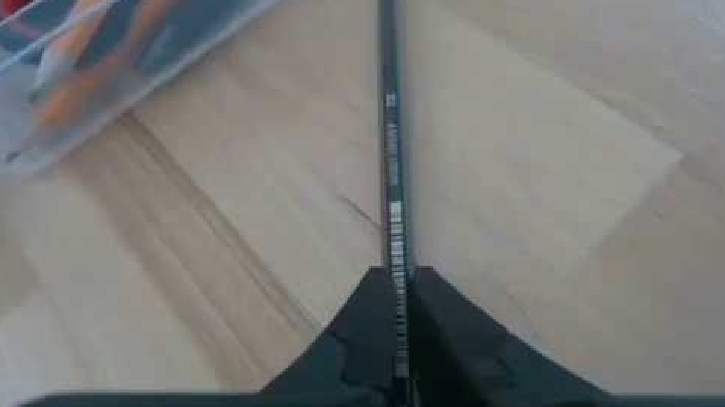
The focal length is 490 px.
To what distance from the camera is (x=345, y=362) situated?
64 mm

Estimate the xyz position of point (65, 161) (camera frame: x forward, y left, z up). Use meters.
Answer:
(0.122, 0.075, 0.011)

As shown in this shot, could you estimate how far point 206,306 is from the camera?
0.334ft

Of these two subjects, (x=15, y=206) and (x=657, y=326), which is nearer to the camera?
(x=657, y=326)

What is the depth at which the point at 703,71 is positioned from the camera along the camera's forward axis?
11.7cm

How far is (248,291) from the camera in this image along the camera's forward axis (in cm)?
10.2

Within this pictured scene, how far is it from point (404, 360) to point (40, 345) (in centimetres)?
7.8

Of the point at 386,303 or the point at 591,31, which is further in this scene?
the point at 591,31

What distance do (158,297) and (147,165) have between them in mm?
35

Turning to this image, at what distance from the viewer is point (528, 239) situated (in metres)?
0.102

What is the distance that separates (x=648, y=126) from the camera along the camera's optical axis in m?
0.112

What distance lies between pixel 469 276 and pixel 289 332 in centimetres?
3.9

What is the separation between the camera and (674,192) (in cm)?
10.4

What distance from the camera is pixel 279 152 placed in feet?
0.388

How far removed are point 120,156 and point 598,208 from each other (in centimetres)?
11.3

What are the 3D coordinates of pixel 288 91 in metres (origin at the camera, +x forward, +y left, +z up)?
(0.127, 0.019, 0.029)

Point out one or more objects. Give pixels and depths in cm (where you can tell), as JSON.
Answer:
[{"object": "box", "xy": [103, 56]}, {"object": "dark pencil", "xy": [388, 111], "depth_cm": 11.8}]

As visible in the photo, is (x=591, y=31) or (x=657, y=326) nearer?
(x=657, y=326)
